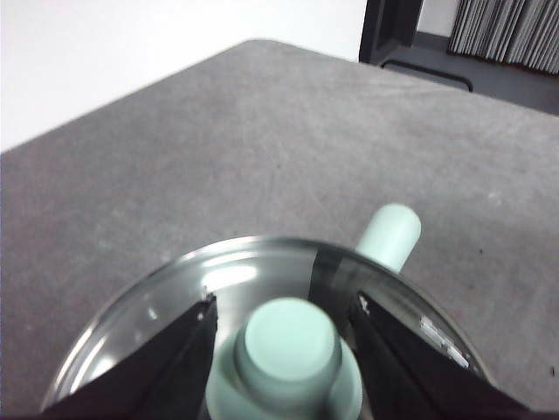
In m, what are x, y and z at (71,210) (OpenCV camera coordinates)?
(-0.221, 0.000, 0.411)

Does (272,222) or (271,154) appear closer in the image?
(272,222)

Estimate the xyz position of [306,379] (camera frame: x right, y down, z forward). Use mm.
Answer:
(5, 45, 106)

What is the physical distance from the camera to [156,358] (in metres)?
0.084

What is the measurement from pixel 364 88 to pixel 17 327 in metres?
0.569

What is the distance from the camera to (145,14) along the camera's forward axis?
1.883 ft

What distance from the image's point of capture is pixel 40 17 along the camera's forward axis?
45.4 centimetres

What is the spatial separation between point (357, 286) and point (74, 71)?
1.636 ft

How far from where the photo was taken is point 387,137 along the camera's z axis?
55.0 centimetres

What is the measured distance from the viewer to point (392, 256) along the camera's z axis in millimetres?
233

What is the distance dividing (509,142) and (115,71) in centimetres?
56.5

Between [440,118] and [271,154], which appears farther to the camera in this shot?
[440,118]

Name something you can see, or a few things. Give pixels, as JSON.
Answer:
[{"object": "dark doorframe", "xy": [390, 30]}]

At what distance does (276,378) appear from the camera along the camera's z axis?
0.105m

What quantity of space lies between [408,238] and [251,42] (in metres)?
0.658

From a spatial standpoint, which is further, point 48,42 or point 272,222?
point 48,42

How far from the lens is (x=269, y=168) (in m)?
0.484

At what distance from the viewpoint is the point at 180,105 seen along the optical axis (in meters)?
0.587
